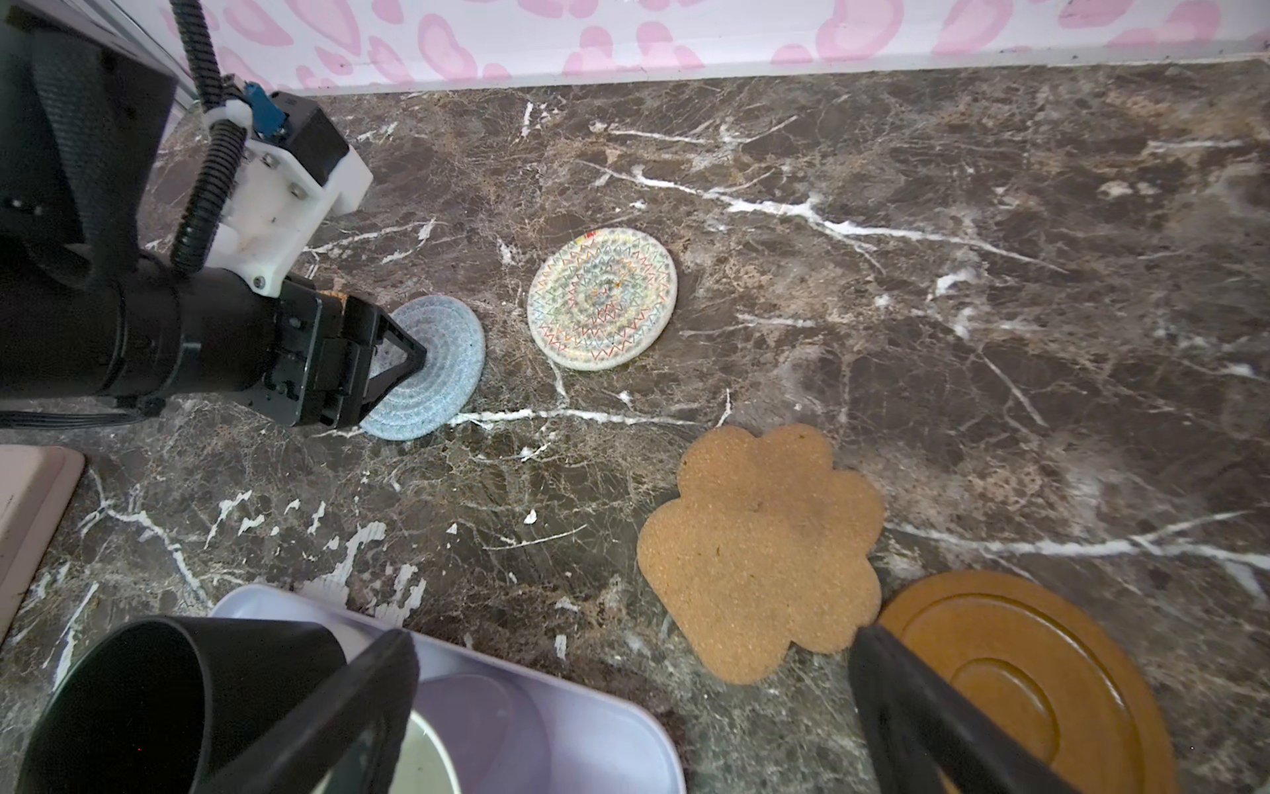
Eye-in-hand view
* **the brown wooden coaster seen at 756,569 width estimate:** 11.9 cm
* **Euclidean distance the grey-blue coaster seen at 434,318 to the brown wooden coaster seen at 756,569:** 27.2 cm
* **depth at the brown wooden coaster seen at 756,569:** 22.8 cm
